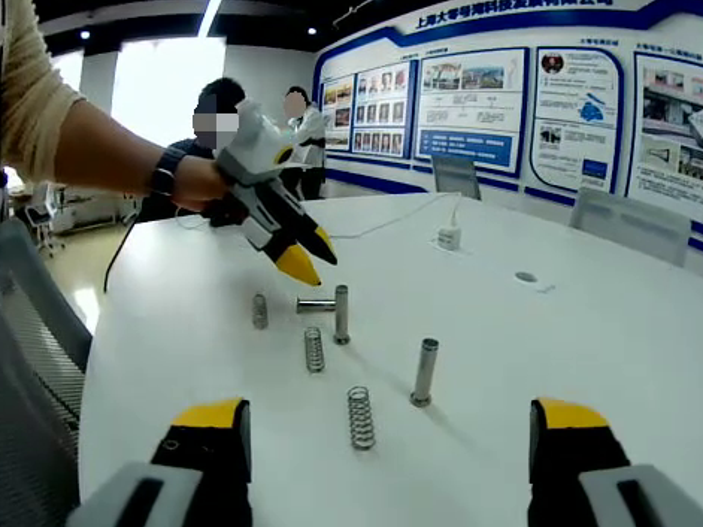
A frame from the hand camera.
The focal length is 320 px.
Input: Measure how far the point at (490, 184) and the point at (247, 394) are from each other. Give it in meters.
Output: 2.472 meters
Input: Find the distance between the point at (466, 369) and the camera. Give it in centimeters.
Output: 25.9 centimeters
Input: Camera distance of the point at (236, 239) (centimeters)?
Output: 58.9 centimeters
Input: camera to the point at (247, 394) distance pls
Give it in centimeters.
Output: 22.6 centimeters
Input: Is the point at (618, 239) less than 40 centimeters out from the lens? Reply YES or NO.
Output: NO
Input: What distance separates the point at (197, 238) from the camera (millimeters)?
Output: 593 millimeters
